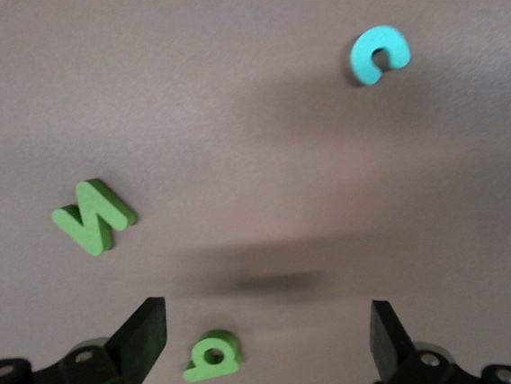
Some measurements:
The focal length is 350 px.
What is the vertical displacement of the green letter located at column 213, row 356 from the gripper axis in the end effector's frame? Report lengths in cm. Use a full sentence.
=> The up/down move of the end effector in its own frame that lines it up with the green letter located at column 213, row 356 is 3.8 centimetres down.
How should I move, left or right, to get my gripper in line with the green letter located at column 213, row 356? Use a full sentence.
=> To bring the tool in line with the green letter located at column 213, row 356, nudge it left.
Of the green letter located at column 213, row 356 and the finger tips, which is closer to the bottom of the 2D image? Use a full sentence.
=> The green letter located at column 213, row 356 is nearer the bottom of the 2D image than the finger tips.
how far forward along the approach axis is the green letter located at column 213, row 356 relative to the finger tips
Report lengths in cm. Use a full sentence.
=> Along where the gripper points, the separation between its tips and the green letter located at column 213, row 356 is 2.9 centimetres.
